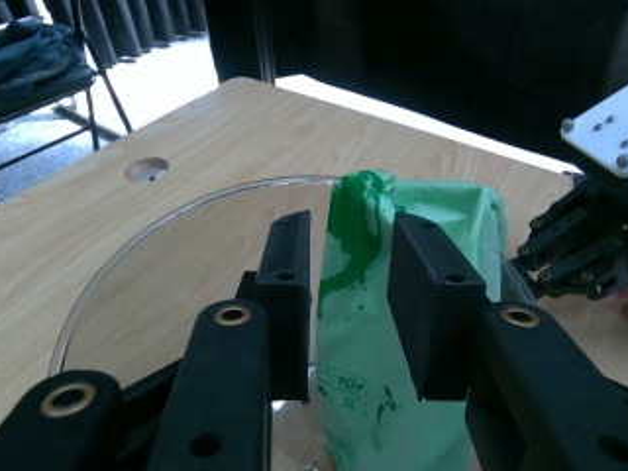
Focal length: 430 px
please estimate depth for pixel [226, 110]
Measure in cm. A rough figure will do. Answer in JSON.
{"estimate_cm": 58}

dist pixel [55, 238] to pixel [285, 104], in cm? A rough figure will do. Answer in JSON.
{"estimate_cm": 33}

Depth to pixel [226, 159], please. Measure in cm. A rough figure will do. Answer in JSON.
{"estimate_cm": 50}

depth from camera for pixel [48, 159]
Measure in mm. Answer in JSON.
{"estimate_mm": 1559}

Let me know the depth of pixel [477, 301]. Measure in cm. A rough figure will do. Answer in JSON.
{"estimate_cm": 8}

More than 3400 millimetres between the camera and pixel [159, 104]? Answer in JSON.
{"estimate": false}

